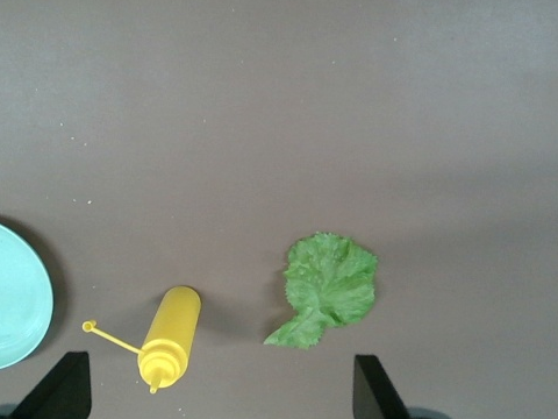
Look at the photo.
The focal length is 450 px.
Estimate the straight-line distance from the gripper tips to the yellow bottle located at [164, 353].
0.271 metres
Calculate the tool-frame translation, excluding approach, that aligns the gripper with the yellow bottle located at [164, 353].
left 0.071 metres / down 0.108 metres
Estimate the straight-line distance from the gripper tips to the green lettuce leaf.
0.396 metres
